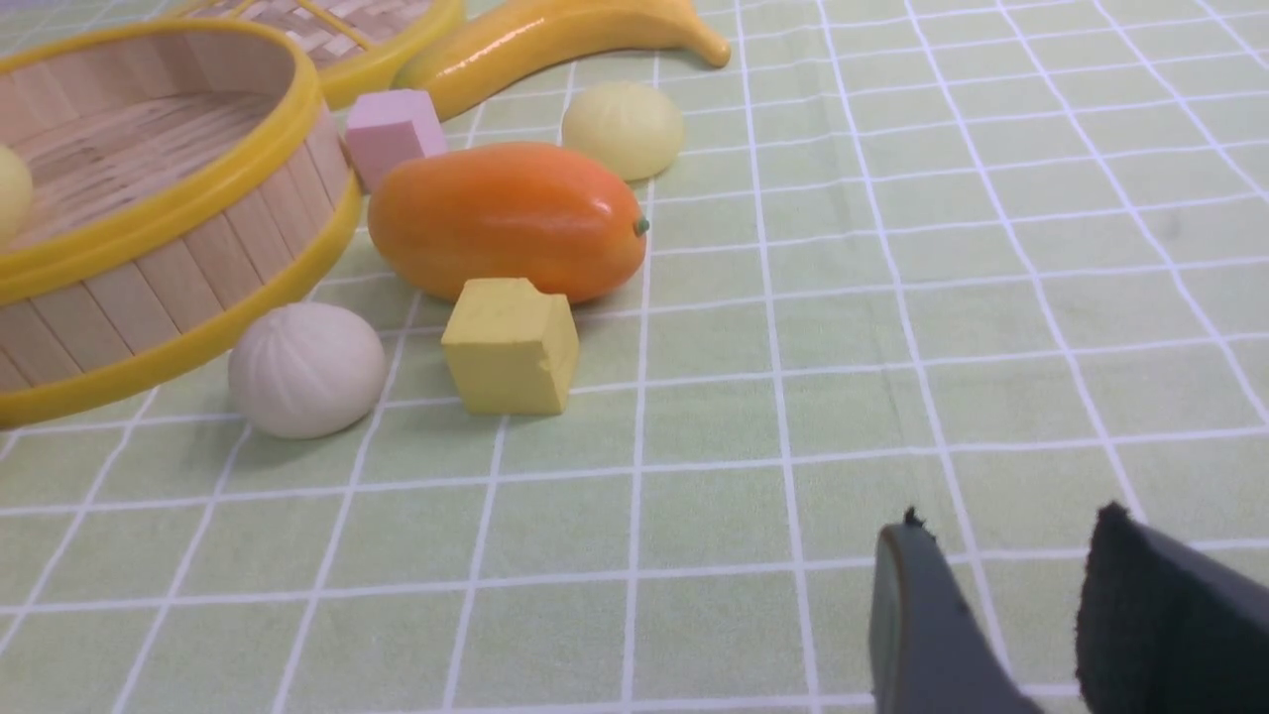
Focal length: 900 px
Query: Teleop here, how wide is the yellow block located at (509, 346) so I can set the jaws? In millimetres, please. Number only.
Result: 48
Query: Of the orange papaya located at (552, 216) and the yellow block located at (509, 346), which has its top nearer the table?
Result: yellow block
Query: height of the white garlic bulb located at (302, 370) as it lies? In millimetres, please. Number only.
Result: 39
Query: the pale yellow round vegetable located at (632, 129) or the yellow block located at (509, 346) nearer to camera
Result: yellow block
